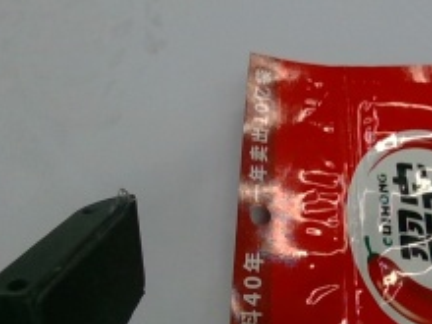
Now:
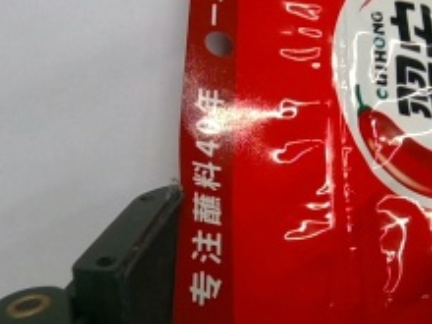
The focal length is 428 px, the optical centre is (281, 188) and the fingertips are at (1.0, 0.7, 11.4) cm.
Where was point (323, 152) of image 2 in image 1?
[339, 294]
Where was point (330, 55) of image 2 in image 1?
[345, 212]
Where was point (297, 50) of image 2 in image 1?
[319, 210]
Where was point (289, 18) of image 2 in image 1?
[312, 185]
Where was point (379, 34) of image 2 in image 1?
[384, 192]
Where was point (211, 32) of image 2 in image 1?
[254, 203]
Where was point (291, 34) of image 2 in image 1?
[314, 198]
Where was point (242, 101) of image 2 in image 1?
[277, 258]
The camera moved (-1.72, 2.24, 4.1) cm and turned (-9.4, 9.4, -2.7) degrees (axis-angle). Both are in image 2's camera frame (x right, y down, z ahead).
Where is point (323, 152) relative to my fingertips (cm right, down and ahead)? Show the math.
Same point in image 1: (339, 294)
Lens distortion: small
With the camera's turn undone = (339, 294) rotated by (9.4, -9.4, 2.7) degrees = (264, 222)
Disparity in y = 222 - 152 = 70 px
Pixels from centre = 222 - 188 = 34 px
Depth = (focal length × move down - pixels from centre × move ahead) / disparity = (428 × 2.24 - 34 × 4.1) / 70 = (958.72 - 139.4) / 70 = 819.32 / 70 = 11.7 cm
Right of the camera = (x - centre x) × depth / focal length = (323 - 281) × 11.7 / 428 = 1.1 cm
Down from the camera = (y - centre y) × depth / focal length = (152 - 188) × 11.7 / 428 = -1.0 cm
Offset = (right, down, depth) - fingertips = (1.1, -1.0, 11.7) - (1.0, 0.7, 11.4) = (0.1, -1.7, 0.3) cm
Between the fingers? maybe
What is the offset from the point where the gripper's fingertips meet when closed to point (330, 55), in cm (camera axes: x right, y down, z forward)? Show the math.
Same point in image 1: (345, 212)
Lens distortion: small
With the camera's turn undone = (345, 212) rotated by (9.4, -9.4, 2.7) degrees = (275, 143)
Disparity in y = 143 - 55 = 88 px
Pixels from centre = 143 - 188 = -45 px
Depth = (focal length × move down - pixels from centre × move ahead) / disparity = (428 × 2.24 - (-45) × 4.1) / 88 = (958.72 - (-184.5)) / 88 = 1143.22 / 88 = 13.0 cm
Right of the camera = (x - centre x) × depth / focal length = (330 - 281) × 13.0 / 428 = 1.5 cm
Down from the camera = (y - centre y) × depth / focal length = (55 - 188) × 13.0 / 428 = -4.0 cm
Offset = (right, down, depth) - fingertips = (1.5, -4.0, 13.0) - (1.0, 0.7, 11.4) = (0.5, -4.7, 1.6) cm
Between the fingers? no
